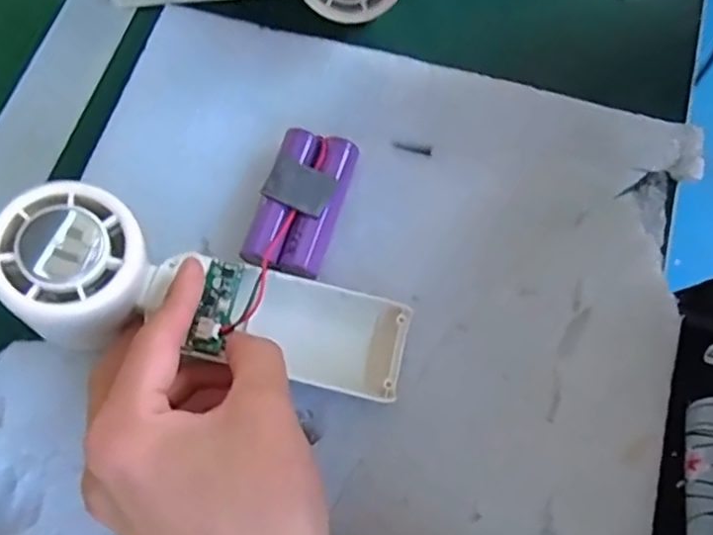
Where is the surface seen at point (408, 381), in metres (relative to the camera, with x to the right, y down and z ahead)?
(0.022, 0.049, 0.279)

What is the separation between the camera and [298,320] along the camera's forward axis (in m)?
0.27

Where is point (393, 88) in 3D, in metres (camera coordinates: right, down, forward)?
(0.018, -0.090, 0.331)

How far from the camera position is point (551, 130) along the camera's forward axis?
323mm

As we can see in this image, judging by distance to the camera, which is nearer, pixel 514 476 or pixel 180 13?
pixel 514 476

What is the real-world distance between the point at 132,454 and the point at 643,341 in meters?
0.21

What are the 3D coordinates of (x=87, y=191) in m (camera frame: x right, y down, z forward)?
(-0.105, -0.030, 0.252)

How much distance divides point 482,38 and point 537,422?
0.785 ft

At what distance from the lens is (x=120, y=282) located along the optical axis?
0.24 m

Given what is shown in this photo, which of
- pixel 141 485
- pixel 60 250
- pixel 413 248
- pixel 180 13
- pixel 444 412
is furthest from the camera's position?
pixel 180 13

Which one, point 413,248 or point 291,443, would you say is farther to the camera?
point 413,248

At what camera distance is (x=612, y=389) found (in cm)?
27.4

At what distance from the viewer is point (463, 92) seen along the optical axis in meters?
0.33

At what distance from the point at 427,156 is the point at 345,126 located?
4.3 centimetres

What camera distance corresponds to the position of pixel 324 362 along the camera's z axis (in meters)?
0.27

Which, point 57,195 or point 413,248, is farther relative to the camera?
point 413,248

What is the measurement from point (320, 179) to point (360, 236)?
0.109 feet

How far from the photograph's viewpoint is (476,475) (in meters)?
0.26

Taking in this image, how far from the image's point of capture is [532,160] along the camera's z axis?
31.7 centimetres

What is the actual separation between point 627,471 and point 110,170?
0.27 metres

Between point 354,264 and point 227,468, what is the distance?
0.12m

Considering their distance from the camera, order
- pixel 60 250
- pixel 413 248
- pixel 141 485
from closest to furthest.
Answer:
pixel 141 485
pixel 60 250
pixel 413 248

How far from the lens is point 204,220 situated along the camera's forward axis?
30.9cm
